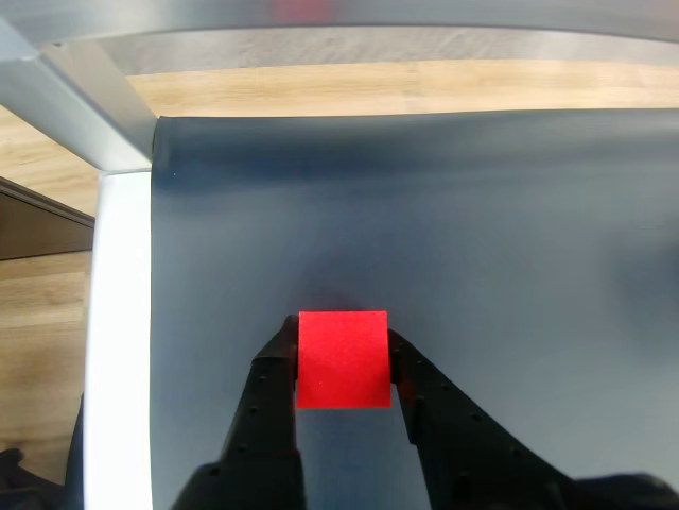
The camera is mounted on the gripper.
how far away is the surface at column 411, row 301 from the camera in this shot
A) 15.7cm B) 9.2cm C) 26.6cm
A)
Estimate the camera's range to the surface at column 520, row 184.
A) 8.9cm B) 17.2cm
B)
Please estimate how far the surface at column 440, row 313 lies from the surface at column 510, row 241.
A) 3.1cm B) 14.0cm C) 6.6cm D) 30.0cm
C)
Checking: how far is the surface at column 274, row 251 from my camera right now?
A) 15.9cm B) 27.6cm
A)
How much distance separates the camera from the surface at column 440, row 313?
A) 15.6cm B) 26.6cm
A)
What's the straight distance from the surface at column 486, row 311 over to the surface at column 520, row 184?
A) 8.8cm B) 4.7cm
A)
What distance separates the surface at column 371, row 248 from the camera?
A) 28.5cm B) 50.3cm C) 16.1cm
C)
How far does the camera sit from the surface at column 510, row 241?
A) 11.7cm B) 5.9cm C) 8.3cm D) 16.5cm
D)
